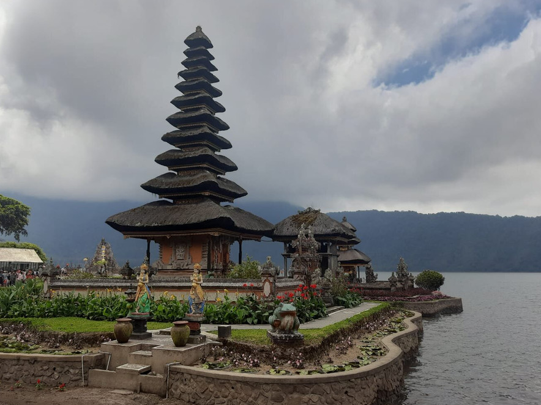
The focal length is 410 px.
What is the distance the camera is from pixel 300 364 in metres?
10.9

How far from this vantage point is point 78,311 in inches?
717

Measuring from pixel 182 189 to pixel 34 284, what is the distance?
11571 mm

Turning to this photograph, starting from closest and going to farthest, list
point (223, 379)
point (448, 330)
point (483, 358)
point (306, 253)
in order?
point (223, 379), point (483, 358), point (306, 253), point (448, 330)

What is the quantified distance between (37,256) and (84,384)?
159 ft

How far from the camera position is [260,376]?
9.80 meters

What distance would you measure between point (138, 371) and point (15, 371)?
4.24 meters

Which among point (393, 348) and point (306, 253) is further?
point (306, 253)

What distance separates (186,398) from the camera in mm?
10361

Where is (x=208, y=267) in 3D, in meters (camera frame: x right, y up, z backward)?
(-4.16, -4.37, -27.42)

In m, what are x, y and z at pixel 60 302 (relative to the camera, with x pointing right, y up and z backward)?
(-9.81, -4.65, -18.67)

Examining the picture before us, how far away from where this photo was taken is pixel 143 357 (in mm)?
11384

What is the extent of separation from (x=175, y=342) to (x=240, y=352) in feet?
6.08

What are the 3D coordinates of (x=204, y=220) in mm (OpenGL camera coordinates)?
(-4180, -1156, -25504)

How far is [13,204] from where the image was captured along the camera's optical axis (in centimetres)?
4916

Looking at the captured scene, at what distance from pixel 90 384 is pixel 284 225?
27771mm

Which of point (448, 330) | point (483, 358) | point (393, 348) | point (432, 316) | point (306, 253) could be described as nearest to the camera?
point (393, 348)

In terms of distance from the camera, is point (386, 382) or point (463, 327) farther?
point (463, 327)

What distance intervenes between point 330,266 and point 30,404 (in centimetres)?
2896

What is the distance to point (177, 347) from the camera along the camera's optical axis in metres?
11.4

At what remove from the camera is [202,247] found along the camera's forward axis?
28.0 metres

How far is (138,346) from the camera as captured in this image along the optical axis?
11.9 metres

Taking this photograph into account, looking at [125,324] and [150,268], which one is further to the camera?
[150,268]
